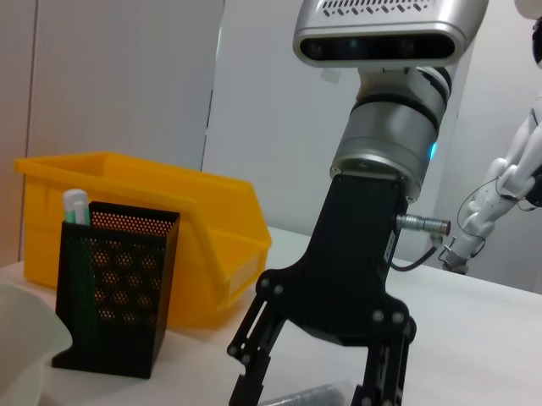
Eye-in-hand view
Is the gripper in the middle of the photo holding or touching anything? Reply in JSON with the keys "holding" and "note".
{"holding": "unclear", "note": "The fingertips are cut off by the bottom edge, and a clear or greyish object is partly visible between the fingers."}
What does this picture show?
A robot gripper with a camera mounted above it reaches down over a white table that holds a yellow plastic bin, a black mesh pen holder and a white object at the left edge, with part of another robot arm in the background.
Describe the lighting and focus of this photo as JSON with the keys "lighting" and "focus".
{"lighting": "bright and fairly even", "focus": "slightly soft overall"}
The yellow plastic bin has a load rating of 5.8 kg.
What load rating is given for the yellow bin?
5.8 kg
Camera distance of the pen holder near (114, 291)?
around 36.1 cm
How far are the pen holder near (114, 291) and the spot at pixel (157, 79) from each other?
around 43.8 cm
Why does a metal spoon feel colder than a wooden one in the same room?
Metal conducts heat away from your hand faster than wood does.
